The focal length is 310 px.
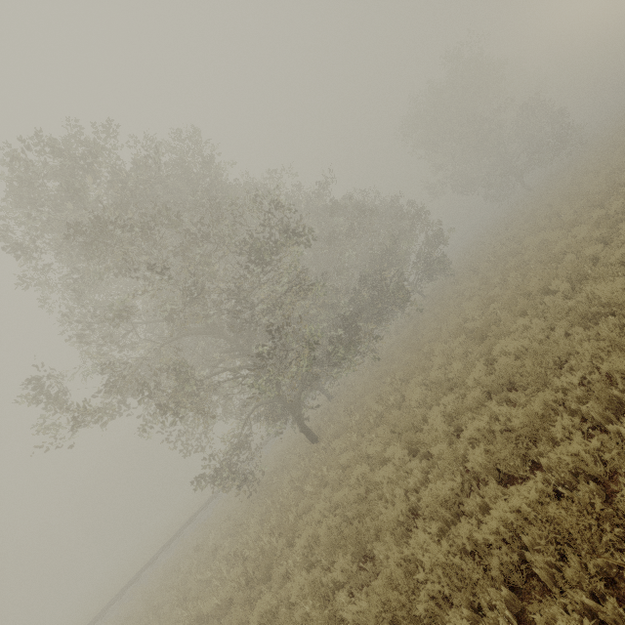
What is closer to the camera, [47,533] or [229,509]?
[229,509]

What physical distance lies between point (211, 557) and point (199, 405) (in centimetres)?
704

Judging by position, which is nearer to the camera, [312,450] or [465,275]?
[312,450]

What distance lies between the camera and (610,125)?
2938 cm

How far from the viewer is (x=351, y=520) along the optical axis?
7867 mm

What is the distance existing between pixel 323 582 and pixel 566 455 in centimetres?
518

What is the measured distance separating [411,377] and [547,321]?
611 centimetres

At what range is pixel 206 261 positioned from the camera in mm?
12195

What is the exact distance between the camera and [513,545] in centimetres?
414

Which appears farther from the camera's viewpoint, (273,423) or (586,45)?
(586,45)

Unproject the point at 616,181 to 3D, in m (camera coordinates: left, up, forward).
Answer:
(-13.04, 5.63, 13.40)

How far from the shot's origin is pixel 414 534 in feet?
17.7

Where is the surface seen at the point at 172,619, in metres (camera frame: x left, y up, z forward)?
(4.80, -10.51, 10.70)

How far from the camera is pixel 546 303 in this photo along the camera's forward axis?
9.07 meters

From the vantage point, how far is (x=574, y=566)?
3355mm

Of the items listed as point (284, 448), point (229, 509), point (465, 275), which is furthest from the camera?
point (465, 275)

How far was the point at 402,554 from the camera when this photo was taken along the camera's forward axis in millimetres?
5402

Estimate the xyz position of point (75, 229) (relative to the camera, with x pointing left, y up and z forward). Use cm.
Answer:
(721, 251, 952)

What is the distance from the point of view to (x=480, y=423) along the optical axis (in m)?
6.22

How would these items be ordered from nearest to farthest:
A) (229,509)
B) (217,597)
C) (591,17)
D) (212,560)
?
1. (217,597)
2. (212,560)
3. (229,509)
4. (591,17)
